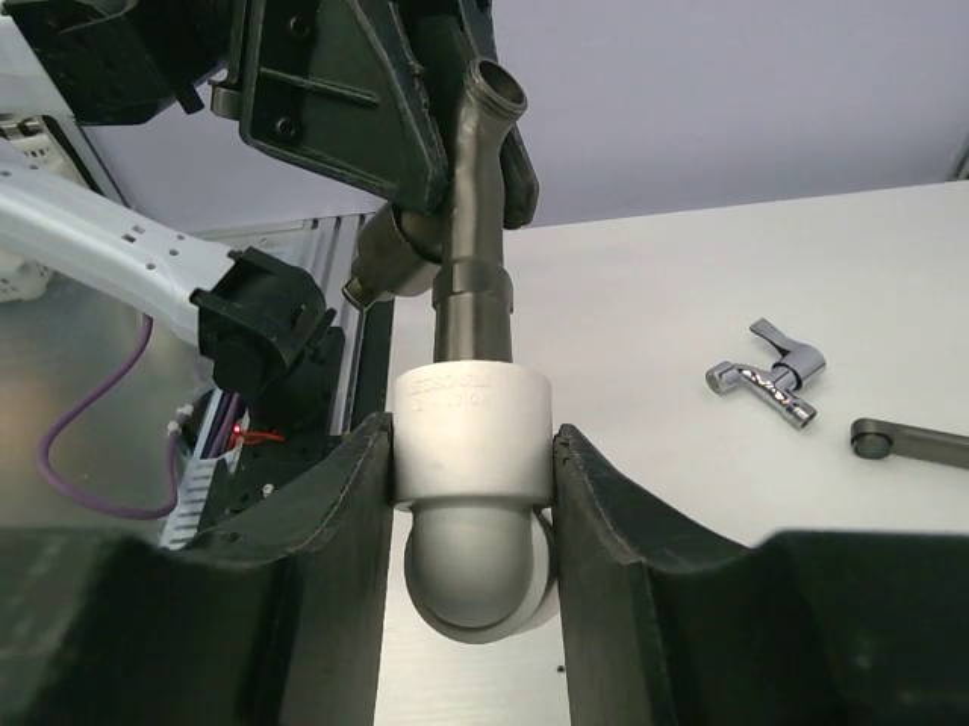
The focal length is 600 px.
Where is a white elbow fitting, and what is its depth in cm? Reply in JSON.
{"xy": [473, 419], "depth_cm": 12.6}
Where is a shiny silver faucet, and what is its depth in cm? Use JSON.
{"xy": [775, 384], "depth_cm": 46.5}
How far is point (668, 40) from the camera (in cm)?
60.4
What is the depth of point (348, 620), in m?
0.08
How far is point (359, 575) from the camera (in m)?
0.09
